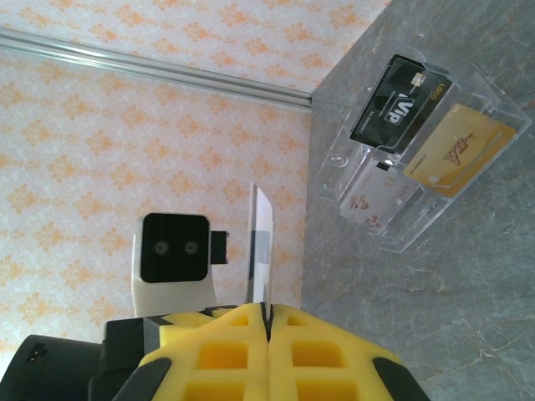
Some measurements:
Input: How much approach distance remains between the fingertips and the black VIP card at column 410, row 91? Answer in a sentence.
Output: The forward offset of the black VIP card at column 410, row 91 from the gripper's fingertips along the gripper's pointing direction is 0.247 m.
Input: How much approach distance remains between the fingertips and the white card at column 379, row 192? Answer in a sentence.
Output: The forward offset of the white card at column 379, row 192 from the gripper's fingertips along the gripper's pointing direction is 0.266 m.
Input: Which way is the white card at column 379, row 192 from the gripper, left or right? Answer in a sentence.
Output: To grasp the white card at column 379, row 192, the jaws have to slide right.
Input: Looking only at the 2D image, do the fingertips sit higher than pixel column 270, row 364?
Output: Yes.
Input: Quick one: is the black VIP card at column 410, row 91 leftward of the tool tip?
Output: No
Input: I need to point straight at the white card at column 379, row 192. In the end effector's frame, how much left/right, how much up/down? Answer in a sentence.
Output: The in-plane displacement from the gripper axis to the white card at column 379, row 192 amounts to 0.123 m to the right and 0.084 m down.
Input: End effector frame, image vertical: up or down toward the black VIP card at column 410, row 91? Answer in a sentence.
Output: Going by the hand-eye camera, the hand must shift toward the black VIP card at column 410, row 91 up.
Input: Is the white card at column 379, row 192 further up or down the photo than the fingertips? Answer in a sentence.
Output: The white card at column 379, row 192 is further up in the photo.
